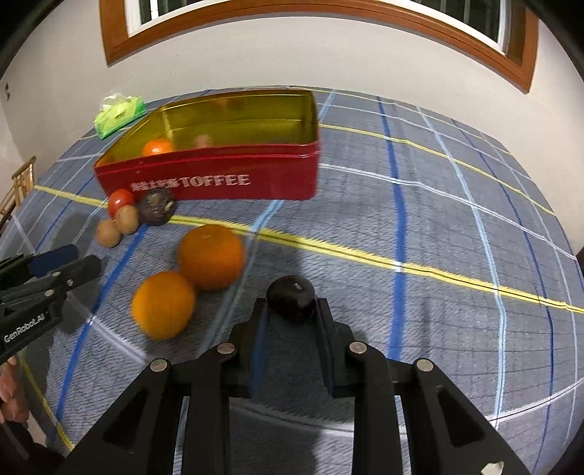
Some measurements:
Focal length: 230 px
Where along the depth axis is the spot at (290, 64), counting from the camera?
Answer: It's roughly 19.0 in from the lens.
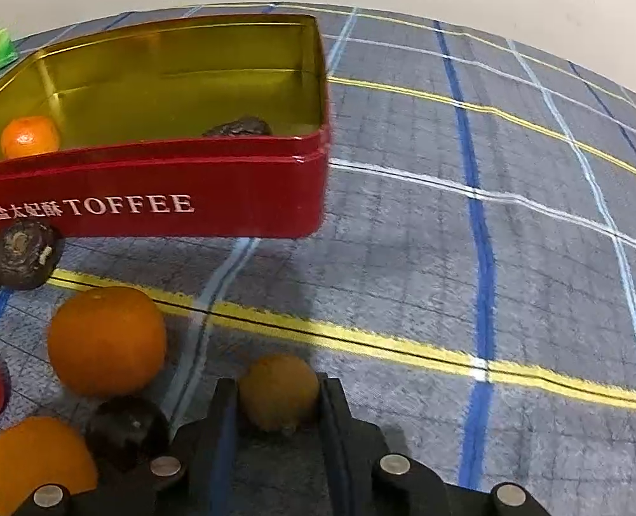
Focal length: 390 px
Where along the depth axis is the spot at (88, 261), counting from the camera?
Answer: It's roughly 6.1 in from the lens.
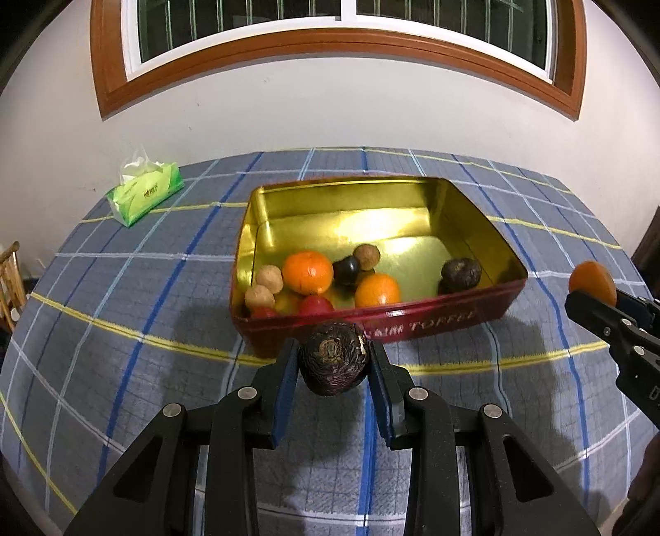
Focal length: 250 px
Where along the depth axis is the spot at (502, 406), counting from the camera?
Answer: It's roughly 5.7 in from the lens.
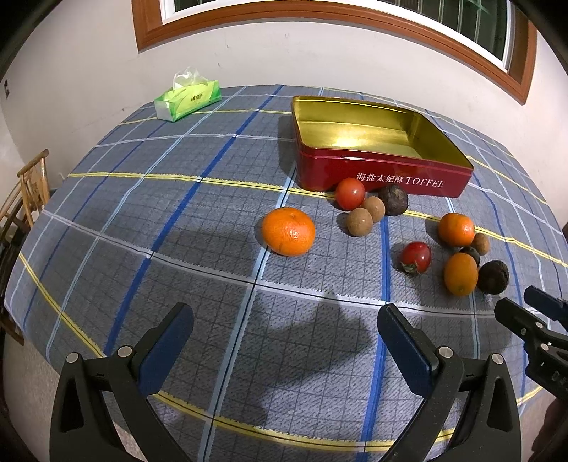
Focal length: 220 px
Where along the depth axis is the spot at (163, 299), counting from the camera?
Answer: It's roughly 6.2 in from the lens.
